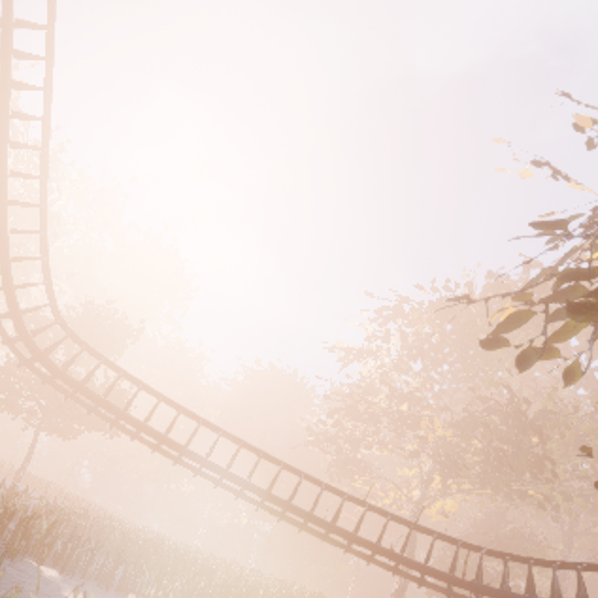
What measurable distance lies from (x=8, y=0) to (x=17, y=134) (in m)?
24.8

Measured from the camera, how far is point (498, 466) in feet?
119

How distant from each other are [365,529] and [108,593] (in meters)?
60.5

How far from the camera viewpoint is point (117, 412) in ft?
69.2

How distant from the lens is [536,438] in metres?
37.1

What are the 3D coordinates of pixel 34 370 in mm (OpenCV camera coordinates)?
(-9711, 2687, 20915)

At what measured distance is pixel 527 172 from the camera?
1363 cm

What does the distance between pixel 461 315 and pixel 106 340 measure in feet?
76.8

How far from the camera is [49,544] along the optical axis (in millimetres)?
14852

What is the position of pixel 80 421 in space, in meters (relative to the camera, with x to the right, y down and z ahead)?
(-12.04, 6.81, 31.13)

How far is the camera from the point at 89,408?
22.0 metres

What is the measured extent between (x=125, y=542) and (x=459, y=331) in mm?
27106

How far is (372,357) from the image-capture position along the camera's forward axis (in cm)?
4331

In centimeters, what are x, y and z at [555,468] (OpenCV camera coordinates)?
(1527, 1067, 3761)

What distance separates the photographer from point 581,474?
38.4 metres

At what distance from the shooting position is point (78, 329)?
31.7 metres
